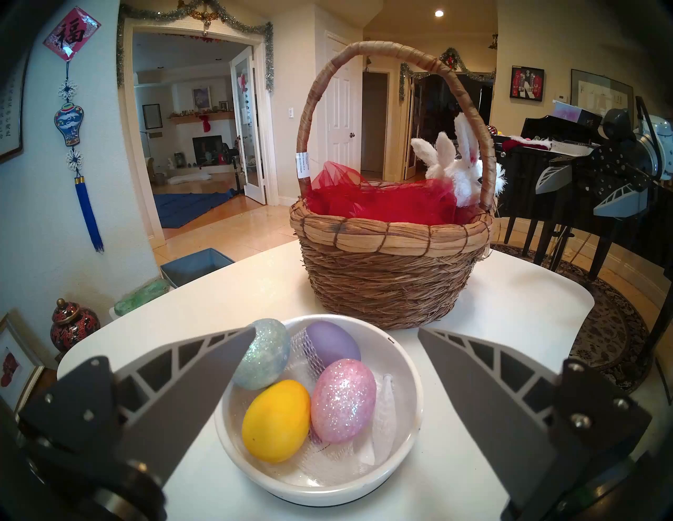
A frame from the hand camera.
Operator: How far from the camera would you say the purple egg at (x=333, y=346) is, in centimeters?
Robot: About 19.7 centimeters.
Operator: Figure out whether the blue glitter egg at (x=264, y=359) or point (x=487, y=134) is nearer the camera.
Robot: The blue glitter egg at (x=264, y=359).
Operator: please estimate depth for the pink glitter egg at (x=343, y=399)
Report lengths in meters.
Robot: About 0.153 meters.
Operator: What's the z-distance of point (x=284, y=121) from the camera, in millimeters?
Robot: About 3010 millimeters.
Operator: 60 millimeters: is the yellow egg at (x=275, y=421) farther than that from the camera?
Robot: Yes.
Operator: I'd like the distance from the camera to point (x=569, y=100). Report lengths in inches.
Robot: About 74.6 inches.
